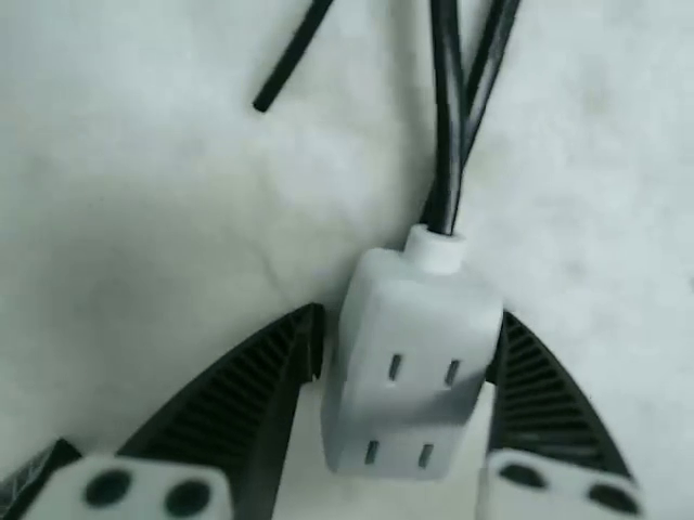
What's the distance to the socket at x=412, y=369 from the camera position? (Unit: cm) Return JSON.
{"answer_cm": 11.3}
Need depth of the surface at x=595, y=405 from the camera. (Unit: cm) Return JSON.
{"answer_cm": 15.6}
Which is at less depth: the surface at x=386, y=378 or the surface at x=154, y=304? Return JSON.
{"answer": "surface at x=386, y=378"}
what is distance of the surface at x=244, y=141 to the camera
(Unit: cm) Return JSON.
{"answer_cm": 11.5}
